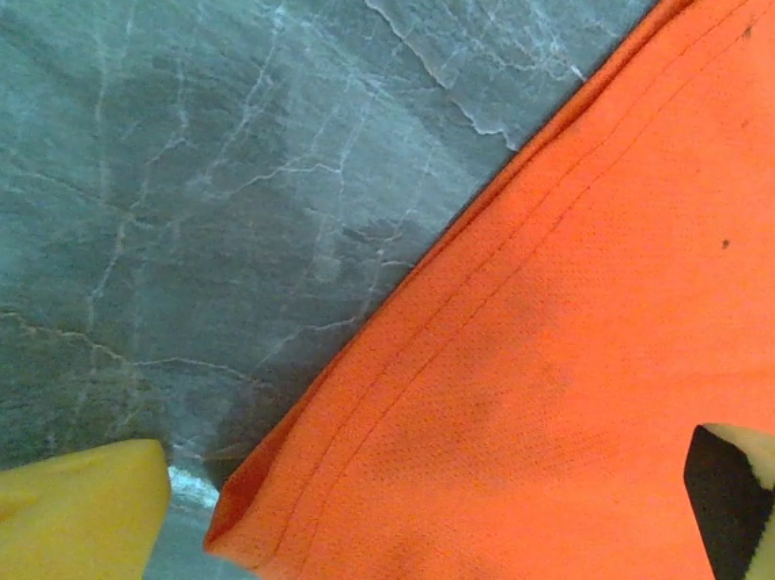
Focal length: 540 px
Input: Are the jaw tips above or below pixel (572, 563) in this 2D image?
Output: Above.
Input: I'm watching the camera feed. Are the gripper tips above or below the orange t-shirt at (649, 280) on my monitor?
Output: Below.
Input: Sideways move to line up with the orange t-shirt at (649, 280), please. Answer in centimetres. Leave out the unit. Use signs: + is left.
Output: -6
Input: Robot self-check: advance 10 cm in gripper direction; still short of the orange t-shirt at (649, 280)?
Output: No.
